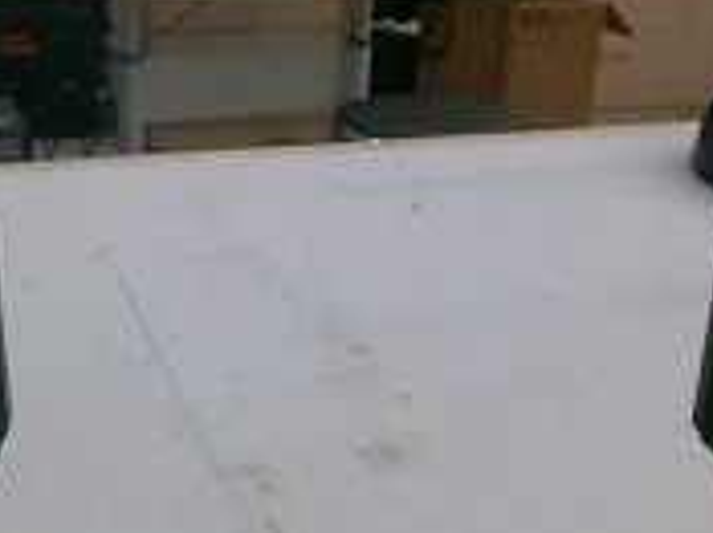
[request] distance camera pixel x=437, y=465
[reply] Approx. 0.23 m
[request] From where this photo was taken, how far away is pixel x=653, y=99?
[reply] Approx. 3.06 m
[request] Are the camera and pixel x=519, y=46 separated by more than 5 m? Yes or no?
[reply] No
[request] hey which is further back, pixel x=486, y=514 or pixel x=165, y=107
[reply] Pixel x=165, y=107
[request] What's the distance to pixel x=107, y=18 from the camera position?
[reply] Approx. 2.12 m
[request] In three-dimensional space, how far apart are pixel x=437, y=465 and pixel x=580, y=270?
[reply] Approx. 0.17 m
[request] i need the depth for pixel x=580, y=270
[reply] Approx. 0.37 m
